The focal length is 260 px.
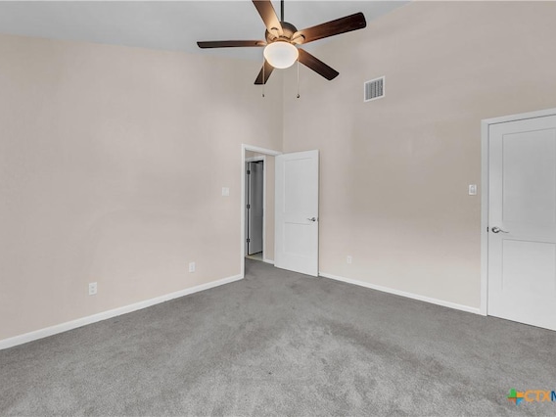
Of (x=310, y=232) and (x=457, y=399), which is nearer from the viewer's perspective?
(x=457, y=399)

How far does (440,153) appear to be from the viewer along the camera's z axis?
3061 mm

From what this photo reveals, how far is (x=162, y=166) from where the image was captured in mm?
3084

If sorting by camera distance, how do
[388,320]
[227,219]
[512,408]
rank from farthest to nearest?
[227,219] > [388,320] > [512,408]

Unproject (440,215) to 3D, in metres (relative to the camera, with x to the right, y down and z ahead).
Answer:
(1.90, 0.09, 3.06)

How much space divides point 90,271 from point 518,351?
390 cm

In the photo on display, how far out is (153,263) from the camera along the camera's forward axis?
3.04m

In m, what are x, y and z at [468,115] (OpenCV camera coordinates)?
(2.09, -1.01, 2.88)

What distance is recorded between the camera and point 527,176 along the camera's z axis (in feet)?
8.51

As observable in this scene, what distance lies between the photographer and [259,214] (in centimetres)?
586

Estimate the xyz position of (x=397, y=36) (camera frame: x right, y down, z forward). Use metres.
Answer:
(1.51, -2.17, 3.32)

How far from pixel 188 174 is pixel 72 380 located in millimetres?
2237

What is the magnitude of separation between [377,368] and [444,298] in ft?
5.46

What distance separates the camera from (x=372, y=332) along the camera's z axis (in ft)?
8.08

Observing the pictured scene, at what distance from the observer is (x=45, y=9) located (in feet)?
6.66

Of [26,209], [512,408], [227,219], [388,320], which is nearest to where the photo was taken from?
[512,408]

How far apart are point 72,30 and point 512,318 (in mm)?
5013

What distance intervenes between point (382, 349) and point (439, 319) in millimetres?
968

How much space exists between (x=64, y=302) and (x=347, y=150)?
12.3 ft

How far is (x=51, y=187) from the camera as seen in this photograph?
2366mm

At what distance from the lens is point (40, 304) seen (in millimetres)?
2340

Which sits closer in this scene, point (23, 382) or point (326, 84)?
point (23, 382)
